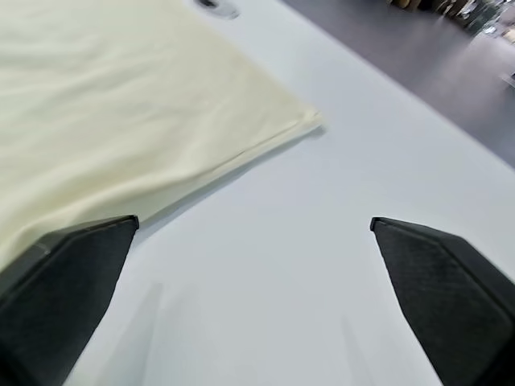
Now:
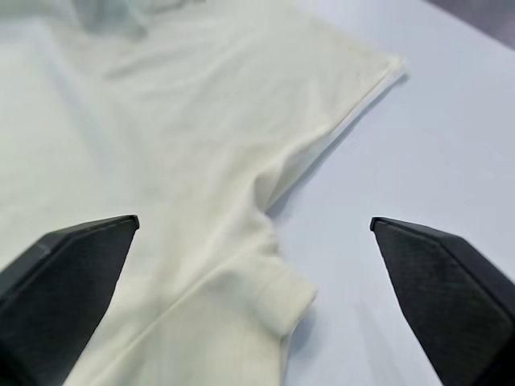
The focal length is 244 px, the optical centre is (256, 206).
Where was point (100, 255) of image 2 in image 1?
on the gripper
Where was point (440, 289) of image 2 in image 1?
on the gripper
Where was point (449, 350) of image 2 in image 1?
on the gripper
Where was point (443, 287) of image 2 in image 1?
on the gripper
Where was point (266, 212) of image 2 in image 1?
hidden
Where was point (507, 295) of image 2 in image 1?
on the gripper
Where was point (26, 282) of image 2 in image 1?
on the gripper
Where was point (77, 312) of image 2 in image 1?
on the gripper
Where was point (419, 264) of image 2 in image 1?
on the gripper
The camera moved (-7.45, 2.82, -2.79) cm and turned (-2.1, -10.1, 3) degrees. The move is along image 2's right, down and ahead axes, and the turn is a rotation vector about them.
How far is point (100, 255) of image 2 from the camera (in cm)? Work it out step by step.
Same point in image 1: it moves with the camera, so can't triangulate
Depth ≈ 7.8 cm
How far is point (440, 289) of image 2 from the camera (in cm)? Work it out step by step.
Same point in image 1: it moves with the camera, so can't triangulate
Depth ≈ 6.4 cm
